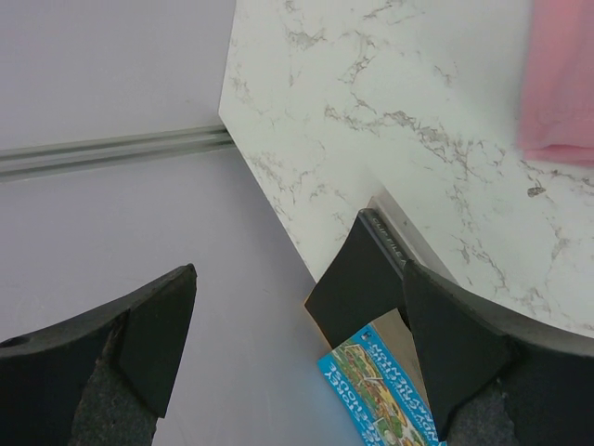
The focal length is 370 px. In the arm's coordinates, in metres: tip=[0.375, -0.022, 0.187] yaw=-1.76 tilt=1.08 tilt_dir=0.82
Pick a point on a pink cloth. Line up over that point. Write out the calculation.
Pink cloth: at (555, 132)
Where the gripper would land: (523, 198)
Offset right in the image ≈ 0.009 m
Offset up in the image ≈ 0.043 m
Image right, in the arm's axes = (cos(yaw), sin(yaw)) = (cos(-1.76), sin(-1.76)) = (-0.188, -0.982)
Image up, in the arm's axes = (-sin(yaw), cos(yaw)) = (0.982, -0.188)
Move = offset right × image right + offset up × image up = 0.009 × (-0.188, -0.982) + 0.043 × (0.982, -0.188) = (0.041, -0.017) m
New position = tip + move = (0.375, -0.022) + (0.041, -0.017) = (0.416, -0.039) m
Length of the move = √(0.041² + (-0.017)²) = 0.044 m
Lined up to begin with (within 0.02 m)? 0.044 ≥ 0.02, so no
